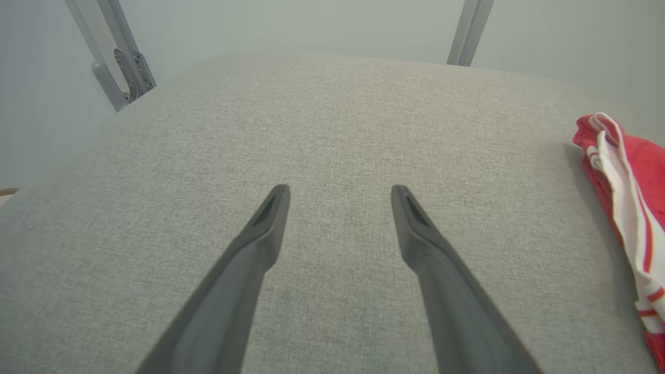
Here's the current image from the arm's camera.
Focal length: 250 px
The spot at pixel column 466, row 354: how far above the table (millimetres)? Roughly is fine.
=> 92 millimeters
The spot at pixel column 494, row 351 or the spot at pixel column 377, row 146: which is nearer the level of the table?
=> The spot at pixel column 377, row 146
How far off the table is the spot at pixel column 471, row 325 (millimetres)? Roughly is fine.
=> 93 millimeters
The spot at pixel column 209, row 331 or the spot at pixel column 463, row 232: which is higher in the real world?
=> The spot at pixel column 209, row 331
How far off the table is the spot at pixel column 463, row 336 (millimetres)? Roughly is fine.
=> 92 millimeters
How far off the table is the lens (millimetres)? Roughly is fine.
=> 157 millimeters
